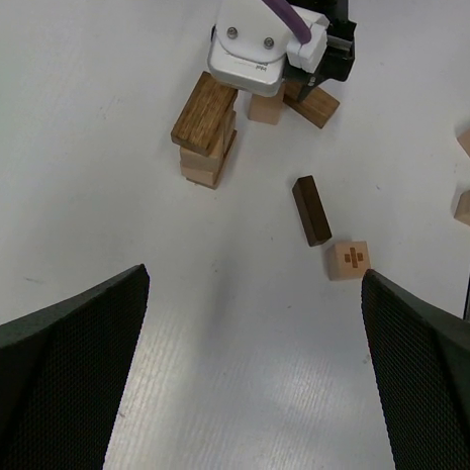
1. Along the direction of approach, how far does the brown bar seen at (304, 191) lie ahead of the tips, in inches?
6.7 in
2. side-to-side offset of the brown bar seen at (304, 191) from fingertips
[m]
right: 0.036 m
